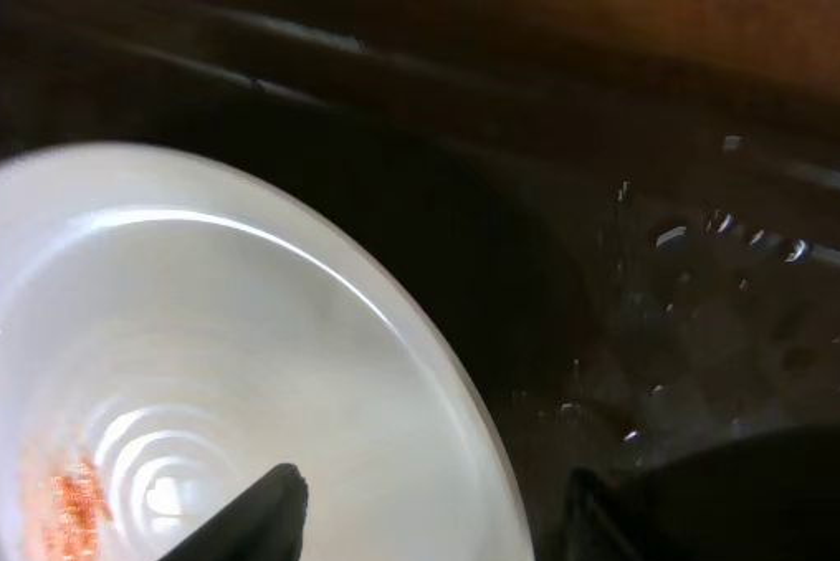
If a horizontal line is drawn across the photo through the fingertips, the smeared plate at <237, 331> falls above it.
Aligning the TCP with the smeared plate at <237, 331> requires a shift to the left.
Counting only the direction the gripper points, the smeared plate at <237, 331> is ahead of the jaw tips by 46 mm.
